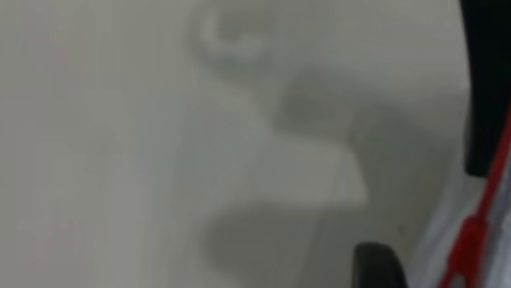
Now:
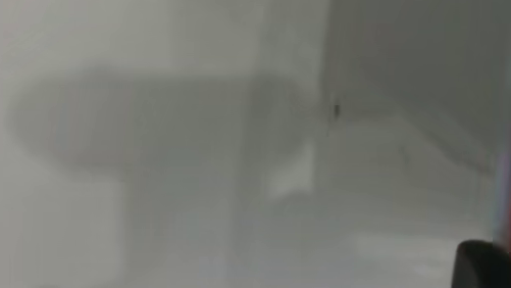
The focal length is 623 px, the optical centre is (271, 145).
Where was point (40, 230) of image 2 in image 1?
out of view
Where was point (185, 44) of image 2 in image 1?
out of view
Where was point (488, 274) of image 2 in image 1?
on the gripper
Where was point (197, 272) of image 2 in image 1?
out of view
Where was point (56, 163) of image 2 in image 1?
out of view
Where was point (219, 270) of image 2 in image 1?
out of view
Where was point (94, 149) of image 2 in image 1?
out of view
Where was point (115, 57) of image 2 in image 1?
out of view
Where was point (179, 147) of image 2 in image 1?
out of view
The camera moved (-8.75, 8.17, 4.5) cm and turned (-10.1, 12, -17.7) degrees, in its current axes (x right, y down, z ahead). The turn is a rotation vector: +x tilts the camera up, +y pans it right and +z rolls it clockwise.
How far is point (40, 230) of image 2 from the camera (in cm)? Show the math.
Same point in image 1: out of view, so can't triangulate
Depth: about 20.1 cm
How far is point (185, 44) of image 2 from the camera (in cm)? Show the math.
Same point in image 1: out of view, so can't triangulate
Depth: about 20.6 cm
